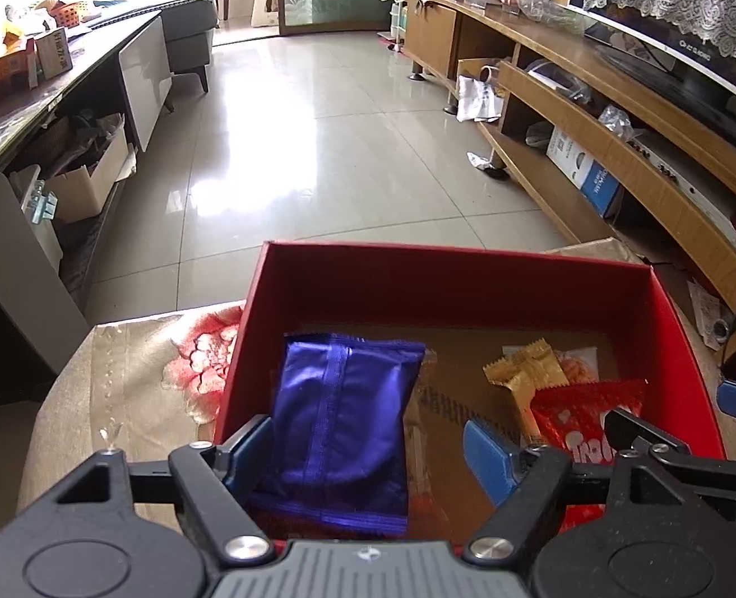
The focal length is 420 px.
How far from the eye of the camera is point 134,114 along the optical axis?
0.79 m

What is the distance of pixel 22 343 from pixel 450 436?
0.43 meters

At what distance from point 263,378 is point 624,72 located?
2.660 feet

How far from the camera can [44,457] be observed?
0.22 m

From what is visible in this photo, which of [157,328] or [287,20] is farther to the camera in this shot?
[287,20]

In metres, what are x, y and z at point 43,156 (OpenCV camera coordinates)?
(-0.594, -0.275, 0.561)

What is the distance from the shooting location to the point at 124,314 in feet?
2.15

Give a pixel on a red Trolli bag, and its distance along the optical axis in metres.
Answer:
(583, 420), 0.209 metres

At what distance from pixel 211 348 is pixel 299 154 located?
0.86 meters

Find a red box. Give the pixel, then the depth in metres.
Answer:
[449,286], 0.278 metres

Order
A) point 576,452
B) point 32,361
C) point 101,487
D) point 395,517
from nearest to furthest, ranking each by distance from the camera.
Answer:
point 101,487, point 395,517, point 576,452, point 32,361

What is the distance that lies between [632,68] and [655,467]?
0.82 m

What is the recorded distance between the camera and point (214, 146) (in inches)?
42.13

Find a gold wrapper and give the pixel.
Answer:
(527,380)

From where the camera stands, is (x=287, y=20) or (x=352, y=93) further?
(x=287, y=20)

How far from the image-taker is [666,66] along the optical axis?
0.66 meters

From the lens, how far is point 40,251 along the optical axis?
375mm

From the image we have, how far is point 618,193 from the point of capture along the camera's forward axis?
635 mm

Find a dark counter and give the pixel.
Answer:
(0, 124)

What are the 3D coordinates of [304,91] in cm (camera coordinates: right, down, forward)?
(-23.1, -76.3, 137.9)

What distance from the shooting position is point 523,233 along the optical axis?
2.746 feet

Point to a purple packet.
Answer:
[337,420]
